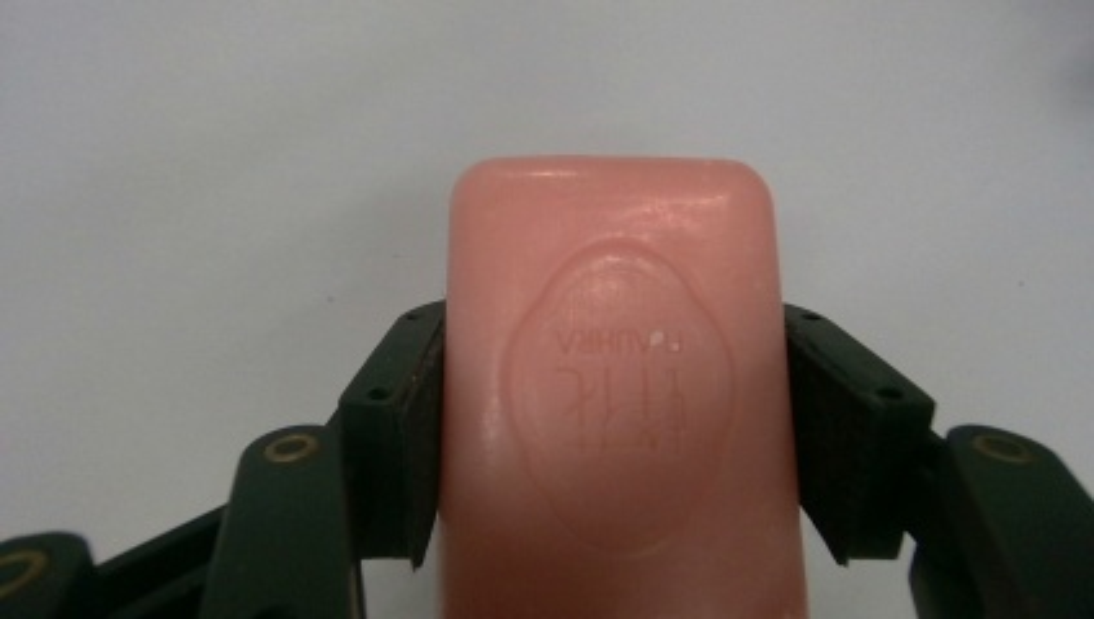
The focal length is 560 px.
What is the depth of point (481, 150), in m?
0.144
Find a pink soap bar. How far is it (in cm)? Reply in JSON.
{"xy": [620, 486], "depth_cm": 7.6}
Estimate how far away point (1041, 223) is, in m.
0.145
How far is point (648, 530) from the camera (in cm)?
7.6
